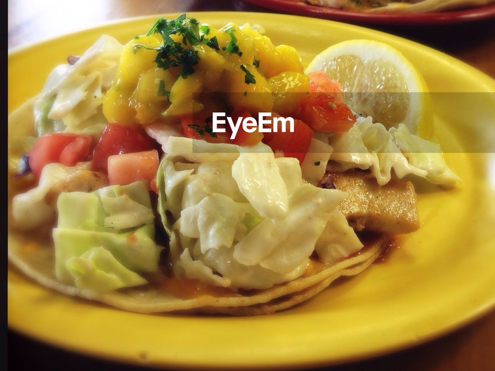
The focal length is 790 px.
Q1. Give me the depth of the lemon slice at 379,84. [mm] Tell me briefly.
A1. Approximately 387 mm.

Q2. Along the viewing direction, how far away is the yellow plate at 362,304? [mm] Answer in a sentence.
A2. The yellow plate at 362,304 sits about 306 mm away.

